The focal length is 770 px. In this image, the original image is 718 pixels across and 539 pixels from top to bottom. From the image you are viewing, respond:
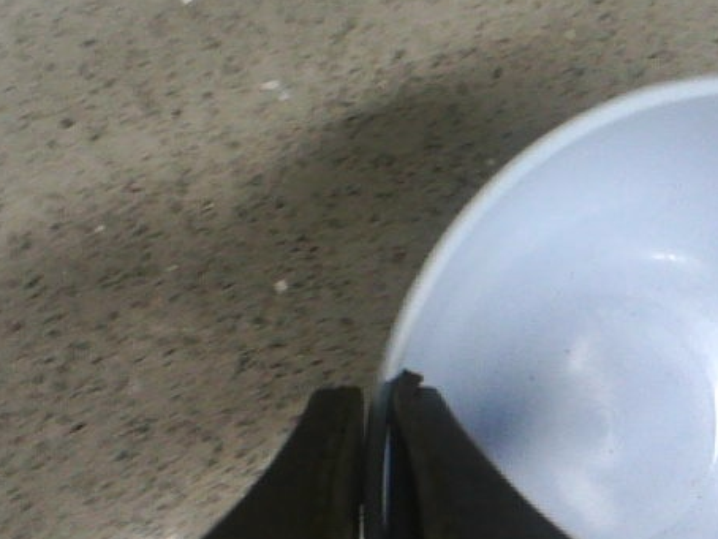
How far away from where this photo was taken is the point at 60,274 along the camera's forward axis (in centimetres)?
22.7

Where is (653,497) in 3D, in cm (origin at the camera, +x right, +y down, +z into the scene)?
(6.6, 5.1, 17.5)

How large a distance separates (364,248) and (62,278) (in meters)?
0.089

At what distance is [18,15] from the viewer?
23.0 cm

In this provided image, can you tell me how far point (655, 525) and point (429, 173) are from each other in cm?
12.2

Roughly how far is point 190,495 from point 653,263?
145 mm

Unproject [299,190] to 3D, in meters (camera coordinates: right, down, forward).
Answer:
(-0.018, -0.024, 0.239)

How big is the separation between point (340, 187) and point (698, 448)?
12.4 centimetres

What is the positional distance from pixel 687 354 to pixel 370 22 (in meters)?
0.140

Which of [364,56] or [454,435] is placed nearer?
[454,435]

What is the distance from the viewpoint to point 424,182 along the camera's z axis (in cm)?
24.5

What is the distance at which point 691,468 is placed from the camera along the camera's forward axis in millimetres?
175

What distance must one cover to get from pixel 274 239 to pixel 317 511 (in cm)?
15.9

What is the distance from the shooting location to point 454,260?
0.471ft

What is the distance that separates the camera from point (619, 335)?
172 mm

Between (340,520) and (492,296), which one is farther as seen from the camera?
(492,296)

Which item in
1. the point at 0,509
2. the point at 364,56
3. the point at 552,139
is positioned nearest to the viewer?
the point at 552,139

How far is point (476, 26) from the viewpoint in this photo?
0.824 feet

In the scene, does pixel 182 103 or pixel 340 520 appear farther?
pixel 182 103

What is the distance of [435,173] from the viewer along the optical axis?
24.6cm

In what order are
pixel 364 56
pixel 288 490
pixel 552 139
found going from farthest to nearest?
pixel 364 56, pixel 552 139, pixel 288 490

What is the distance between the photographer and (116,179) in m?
0.231

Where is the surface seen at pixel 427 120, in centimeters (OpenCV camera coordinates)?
(2.2, -4.7, 24.7)
